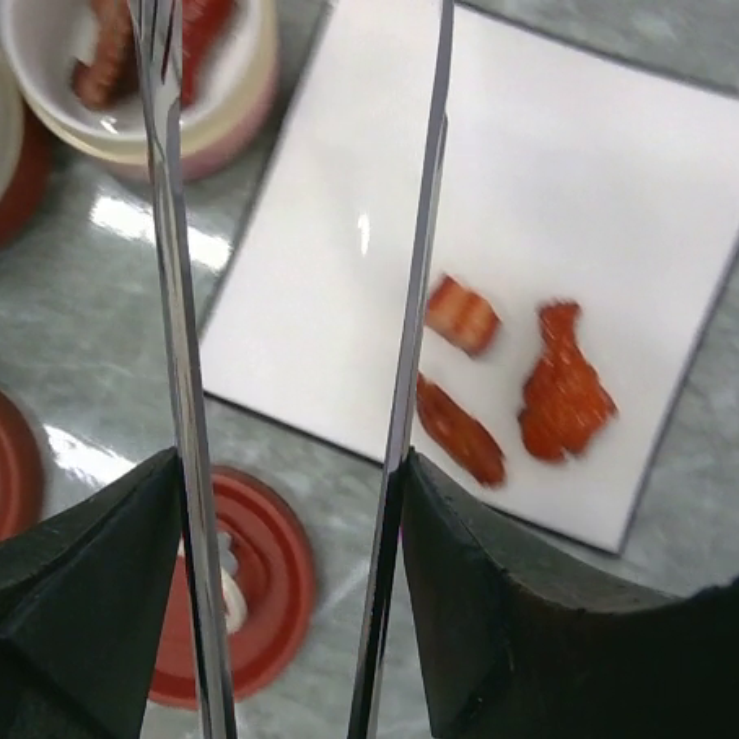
Query: Measured only along the gripper's pointing direction, how far away from the fingertips is the white plate at (604,183) in cm? A rough figure will do.
Result: 18 centimetres
Query: what's the side-to-side gap from the fingers to the white plate at (604,183)
Report lengths in cm. A rough figure will do.
Result: right by 14 centimetres
